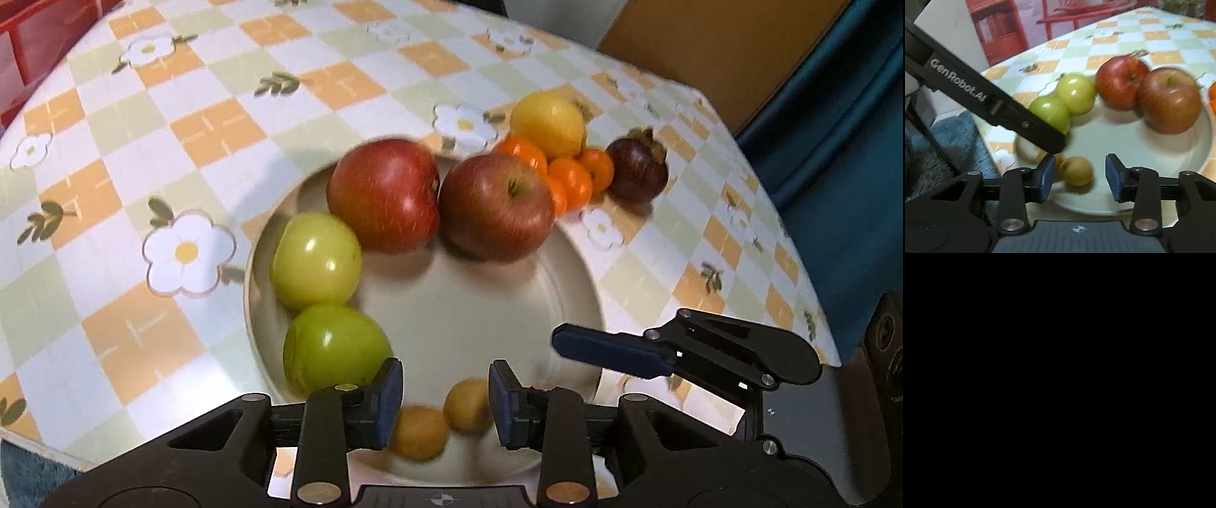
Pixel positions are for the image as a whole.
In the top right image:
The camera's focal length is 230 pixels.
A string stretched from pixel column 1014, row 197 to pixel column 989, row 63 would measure 103.7 cm.
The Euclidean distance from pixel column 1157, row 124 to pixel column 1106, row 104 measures 6.6 cm.
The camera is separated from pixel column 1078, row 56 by 41.6 cm.
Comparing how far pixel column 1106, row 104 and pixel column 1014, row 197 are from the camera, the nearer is pixel column 1014, row 197.
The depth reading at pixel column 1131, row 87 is 22.3 cm.
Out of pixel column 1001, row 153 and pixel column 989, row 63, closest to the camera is pixel column 1001, row 153.
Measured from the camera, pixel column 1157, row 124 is 19.6 cm away.
